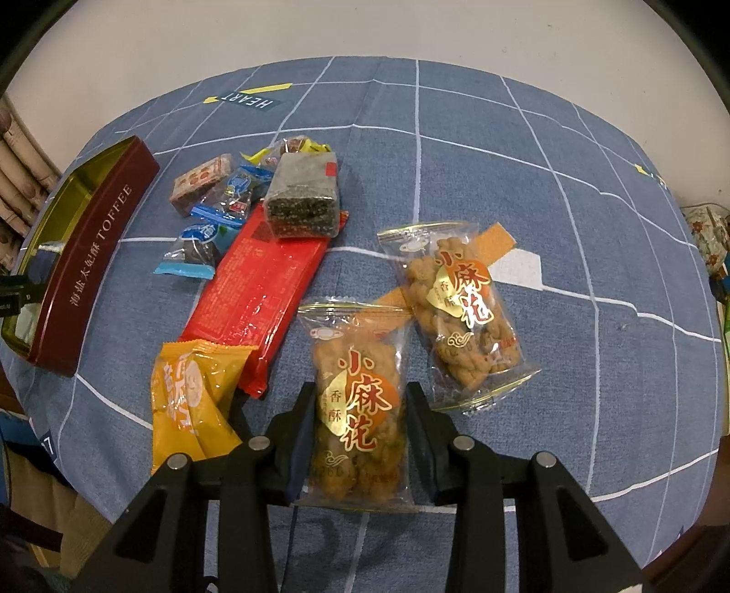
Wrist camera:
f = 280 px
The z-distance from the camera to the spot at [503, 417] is 12.0 cm.
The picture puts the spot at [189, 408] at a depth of 9.7 cm.
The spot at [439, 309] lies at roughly 12.3 cm from the camera.
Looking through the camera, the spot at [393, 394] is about 11.0 cm away.
